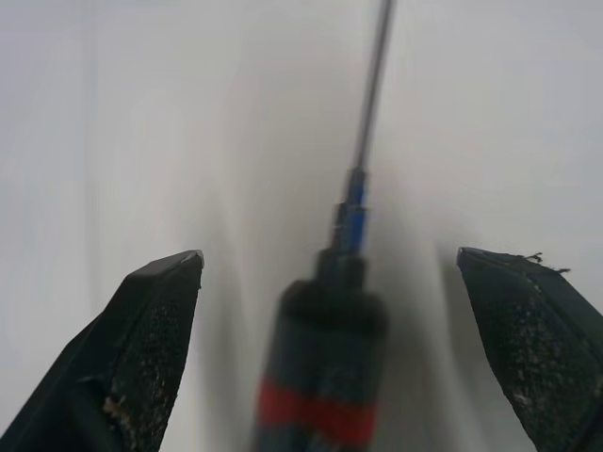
Between point (341, 388) and point (249, 328), which is at greater depth? Point (249, 328), I'd say.
Does the gap between the lens and the screwdriver at pixel (325, 368) exceed 7.1 inches? no
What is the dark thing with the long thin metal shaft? It looks like a screwdriver.
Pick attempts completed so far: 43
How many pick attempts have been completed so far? 43 pick attempts
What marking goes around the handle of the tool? A red band.
Could you estimate how far point (154, 325) is from the camera? (in inches) It's about 2.8 inches away.
Give me the depth of point (268, 363). (in inches) Looks like 3.8 inches.
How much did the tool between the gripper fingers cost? Can't tell from the photo.
